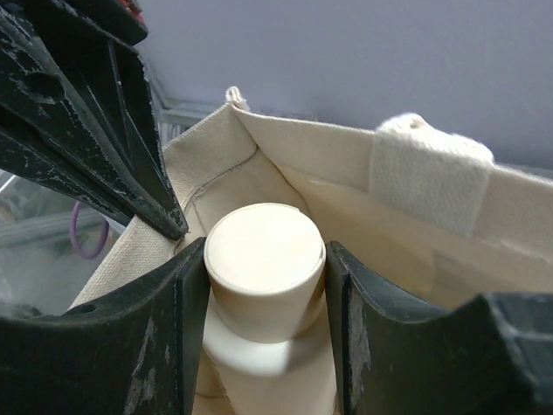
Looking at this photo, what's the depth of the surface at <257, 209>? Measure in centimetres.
Its depth is about 14.0 centimetres.

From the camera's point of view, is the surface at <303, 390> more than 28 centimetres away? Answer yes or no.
No

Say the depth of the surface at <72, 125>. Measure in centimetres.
Roughly 9.9 centimetres.

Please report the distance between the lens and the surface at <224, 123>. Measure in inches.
The camera is 5.9 inches from the surface at <224, 123>.

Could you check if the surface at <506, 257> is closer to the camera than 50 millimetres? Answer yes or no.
No

